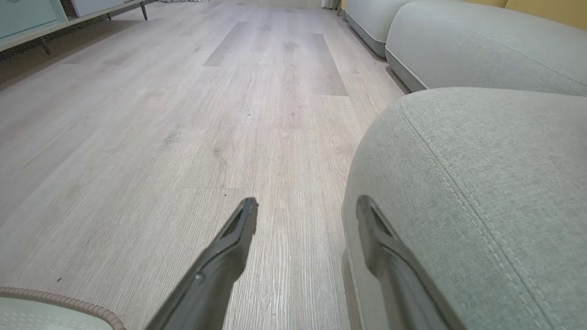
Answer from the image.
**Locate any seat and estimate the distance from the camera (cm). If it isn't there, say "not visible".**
column 486, row 208, 17.5 centimetres

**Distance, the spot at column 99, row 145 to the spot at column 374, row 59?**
153.0 centimetres

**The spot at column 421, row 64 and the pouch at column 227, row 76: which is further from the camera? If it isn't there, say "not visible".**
not visible

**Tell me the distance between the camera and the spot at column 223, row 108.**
103.5 centimetres

